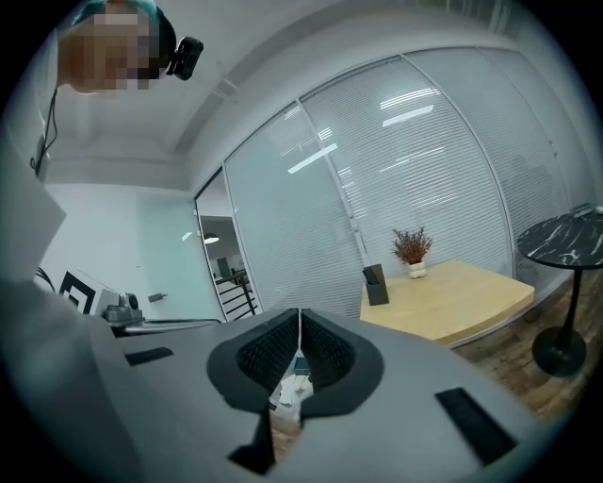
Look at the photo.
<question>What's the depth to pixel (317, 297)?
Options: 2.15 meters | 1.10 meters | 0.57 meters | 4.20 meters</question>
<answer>1.10 meters</answer>
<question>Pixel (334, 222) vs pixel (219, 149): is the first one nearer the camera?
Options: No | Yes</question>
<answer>Yes</answer>
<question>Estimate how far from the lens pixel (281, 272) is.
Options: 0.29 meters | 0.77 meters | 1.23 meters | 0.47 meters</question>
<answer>1.23 meters</answer>
